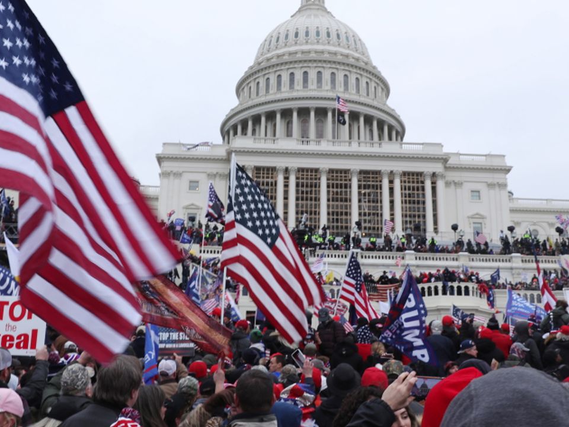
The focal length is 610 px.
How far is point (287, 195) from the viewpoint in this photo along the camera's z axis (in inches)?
2246

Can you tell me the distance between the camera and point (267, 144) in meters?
59.1

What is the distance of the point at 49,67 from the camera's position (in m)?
4.37

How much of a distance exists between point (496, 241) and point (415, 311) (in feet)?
170

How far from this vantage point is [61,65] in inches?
173

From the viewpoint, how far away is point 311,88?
7699 centimetres

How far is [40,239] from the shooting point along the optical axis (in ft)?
12.9

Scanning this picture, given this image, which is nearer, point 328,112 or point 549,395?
point 549,395

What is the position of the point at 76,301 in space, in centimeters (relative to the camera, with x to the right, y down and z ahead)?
(-135, 57, 401)

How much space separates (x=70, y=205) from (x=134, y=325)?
952mm

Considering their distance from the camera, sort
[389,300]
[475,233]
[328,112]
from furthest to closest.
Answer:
[328,112] > [475,233] > [389,300]

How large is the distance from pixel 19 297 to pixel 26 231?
428 millimetres

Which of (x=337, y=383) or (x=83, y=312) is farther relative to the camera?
(x=337, y=383)

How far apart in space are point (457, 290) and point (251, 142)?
3176cm

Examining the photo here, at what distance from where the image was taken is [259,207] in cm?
892

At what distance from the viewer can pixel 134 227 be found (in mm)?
4384

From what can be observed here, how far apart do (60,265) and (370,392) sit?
2.16 metres

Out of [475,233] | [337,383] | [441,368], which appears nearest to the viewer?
[337,383]

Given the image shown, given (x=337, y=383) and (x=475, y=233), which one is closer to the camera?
(x=337, y=383)

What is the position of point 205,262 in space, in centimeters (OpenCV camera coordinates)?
(-439, 272, 3397)

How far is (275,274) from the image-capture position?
28.3 ft

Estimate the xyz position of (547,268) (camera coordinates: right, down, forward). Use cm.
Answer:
(1792, 373, 4080)

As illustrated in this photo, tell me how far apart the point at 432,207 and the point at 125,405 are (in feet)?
183
